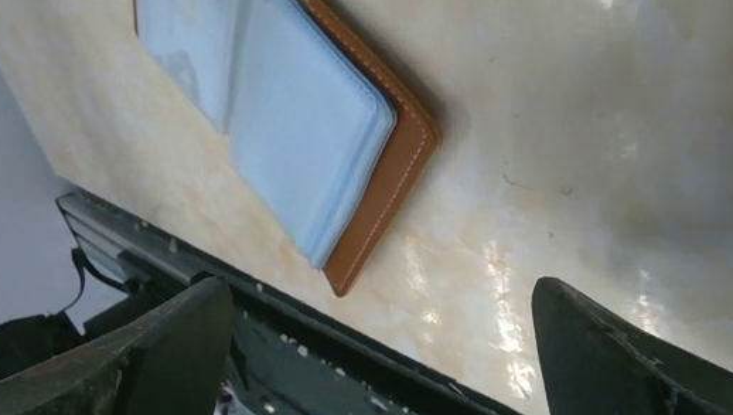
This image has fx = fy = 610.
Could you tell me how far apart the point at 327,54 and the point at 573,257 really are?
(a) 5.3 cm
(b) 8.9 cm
(b)
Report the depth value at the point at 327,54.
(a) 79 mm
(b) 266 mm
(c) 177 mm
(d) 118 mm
(c)
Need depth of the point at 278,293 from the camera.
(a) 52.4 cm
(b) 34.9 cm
(b)
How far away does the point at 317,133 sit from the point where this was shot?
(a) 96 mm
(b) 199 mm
(b)
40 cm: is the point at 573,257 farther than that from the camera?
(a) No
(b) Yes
(a)
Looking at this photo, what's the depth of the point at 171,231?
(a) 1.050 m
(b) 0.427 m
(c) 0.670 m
(b)
